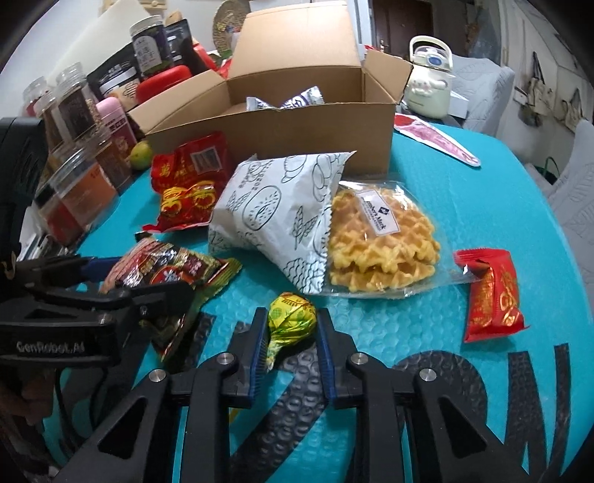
<question>Give the 3D distance separating the lollipop near (291, 311) and the point at (421, 350).</question>
<answer>3.1 inches.</answer>
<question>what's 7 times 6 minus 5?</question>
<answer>37</answer>
<question>At what distance from the camera does the lollipop near (291, 311) appear?</question>
<answer>4.4 inches.</answer>
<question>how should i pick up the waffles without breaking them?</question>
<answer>hold the clear bag gently by its edge and don't squeeze the waffles, since they could crumble.</answer>
<question>Which object lies further away from the lens, the waffle pack near (383, 238) or the point at (221, 187)?</question>
<answer>The point at (221, 187).</answer>
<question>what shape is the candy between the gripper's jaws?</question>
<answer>it's round like a little ball, with a twisted wrapper at the bottom.</answer>
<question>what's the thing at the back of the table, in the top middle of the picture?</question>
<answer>an open cardboard box</answer>
